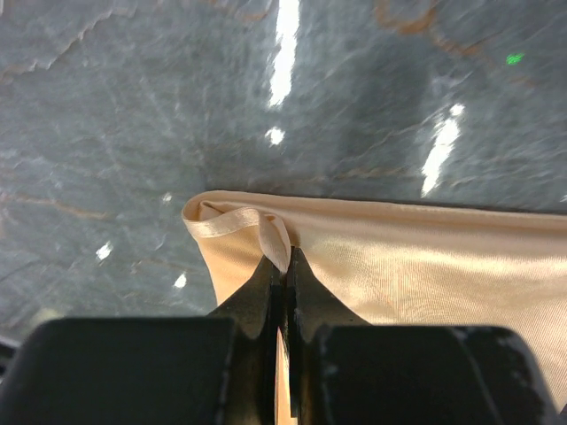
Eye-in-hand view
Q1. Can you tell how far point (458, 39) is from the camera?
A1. The camera is 0.098 m from point (458, 39).

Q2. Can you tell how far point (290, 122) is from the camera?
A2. The camera is 0.126 m from point (290, 122).

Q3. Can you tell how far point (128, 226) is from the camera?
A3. The camera is 0.183 m from point (128, 226).

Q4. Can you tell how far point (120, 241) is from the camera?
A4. The camera is 0.193 m from point (120, 241).

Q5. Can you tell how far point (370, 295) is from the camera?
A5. The camera is 0.162 m from point (370, 295).

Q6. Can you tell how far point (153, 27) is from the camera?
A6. The camera is 0.118 m from point (153, 27).

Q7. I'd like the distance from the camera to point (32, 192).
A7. Somewhere near 0.189 m.

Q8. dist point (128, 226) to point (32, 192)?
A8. Straight line: 0.059 m.

